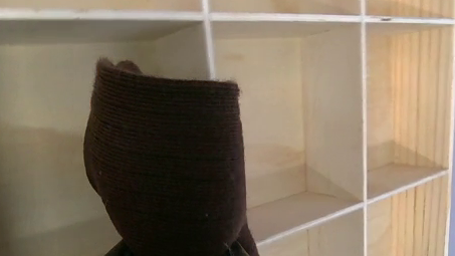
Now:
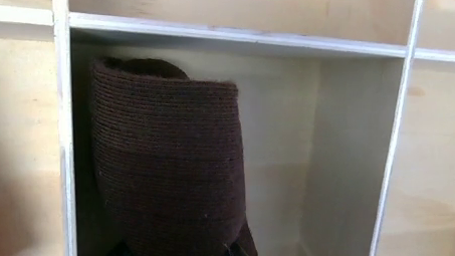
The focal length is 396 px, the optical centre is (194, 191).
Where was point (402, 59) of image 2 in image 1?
[201, 23]
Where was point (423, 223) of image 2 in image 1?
[274, 164]
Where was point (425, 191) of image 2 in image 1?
[268, 137]
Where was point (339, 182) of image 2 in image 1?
hidden
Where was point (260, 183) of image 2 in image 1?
hidden
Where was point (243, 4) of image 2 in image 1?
[73, 0]
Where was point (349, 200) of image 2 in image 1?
hidden
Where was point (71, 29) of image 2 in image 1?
out of view
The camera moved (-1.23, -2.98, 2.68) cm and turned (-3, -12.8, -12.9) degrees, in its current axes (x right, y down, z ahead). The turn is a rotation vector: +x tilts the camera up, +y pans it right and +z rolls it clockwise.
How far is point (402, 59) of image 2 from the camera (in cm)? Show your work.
In image 1: (201, 23)
Lens distortion: small
Without the rotation = (201, 23) rotated by (3, 12.8, 12.9) degrees = (335, 7)
Parallax in x = 335 - 402 = -67 px
Pixels from centre = 335 - 194 = 141 px
Depth = (focal length * move right - pixels from centre * move ahead) / parallax = (396 * (-1.23) - 141 * 2.68) / (-67) = (-487.08 - 377.88) / (-67) = -864.96 / (-67) = 12.9 cm
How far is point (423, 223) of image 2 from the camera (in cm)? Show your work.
In image 1: (274, 164)
Lens distortion: small
Without the rotation = (274, 164) rotated by (3, 12.8, 12.9) degrees = (379, 171)
Parallax in y = 171 - 223 = -52 px
Pixels from centre = 171 - 191 = -20 px
Depth = (focal length * move down - pixels from centre * move ahead) / parallax = (396 * (-2.98) - (-20) * 2.68) / (-52) = (-1180.08 - (-53.6)) / (-52) = -1126.48 / (-52) = 21.7 cm
